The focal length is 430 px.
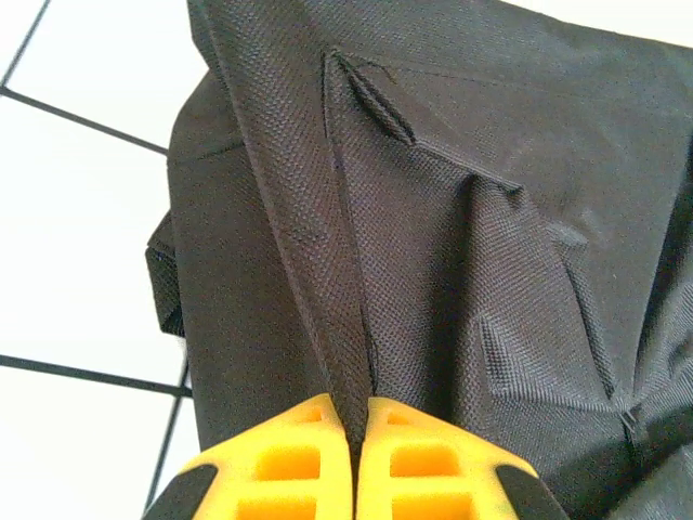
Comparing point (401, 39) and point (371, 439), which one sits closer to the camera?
point (371, 439)

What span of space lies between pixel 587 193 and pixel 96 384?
235 mm

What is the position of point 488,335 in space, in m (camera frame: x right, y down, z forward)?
(0.050, 0.025, 0.149)

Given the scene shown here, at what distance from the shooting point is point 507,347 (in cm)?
15.3

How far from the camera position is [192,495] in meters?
0.057

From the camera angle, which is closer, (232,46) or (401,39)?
(232,46)

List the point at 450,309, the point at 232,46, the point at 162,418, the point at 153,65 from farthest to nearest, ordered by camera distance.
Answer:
the point at 153,65 > the point at 162,418 > the point at 450,309 > the point at 232,46

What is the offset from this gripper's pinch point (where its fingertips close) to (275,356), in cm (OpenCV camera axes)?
(-2.2, -0.6, 3.2)

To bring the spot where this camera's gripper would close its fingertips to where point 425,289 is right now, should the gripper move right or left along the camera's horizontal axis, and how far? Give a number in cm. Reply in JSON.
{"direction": "right", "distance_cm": 2.6}

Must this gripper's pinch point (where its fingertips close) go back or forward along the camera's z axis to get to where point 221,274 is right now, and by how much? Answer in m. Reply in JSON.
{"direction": "forward", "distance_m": 0.040}

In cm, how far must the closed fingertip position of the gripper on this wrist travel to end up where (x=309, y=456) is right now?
2.3

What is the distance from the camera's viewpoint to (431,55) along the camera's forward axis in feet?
0.564

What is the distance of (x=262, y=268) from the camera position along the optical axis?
0.129 metres

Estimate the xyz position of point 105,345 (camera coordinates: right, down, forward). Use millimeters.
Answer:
(-94, 32, 167)

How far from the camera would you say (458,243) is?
0.159 metres

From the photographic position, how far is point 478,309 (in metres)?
0.149

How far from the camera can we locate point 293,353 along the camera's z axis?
0.124m

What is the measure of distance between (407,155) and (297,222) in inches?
3.29

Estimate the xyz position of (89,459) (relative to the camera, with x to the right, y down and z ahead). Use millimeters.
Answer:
(-94, 73, 157)

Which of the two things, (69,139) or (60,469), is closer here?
(60,469)

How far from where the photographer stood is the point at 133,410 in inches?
6.55

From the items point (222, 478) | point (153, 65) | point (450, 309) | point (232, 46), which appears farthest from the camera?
point (153, 65)

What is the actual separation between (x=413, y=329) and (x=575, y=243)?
10.8cm

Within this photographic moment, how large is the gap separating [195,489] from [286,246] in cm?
4.4

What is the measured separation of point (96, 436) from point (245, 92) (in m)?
0.143

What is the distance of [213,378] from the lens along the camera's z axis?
0.136 metres

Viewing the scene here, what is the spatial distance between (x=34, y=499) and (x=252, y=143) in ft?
0.497
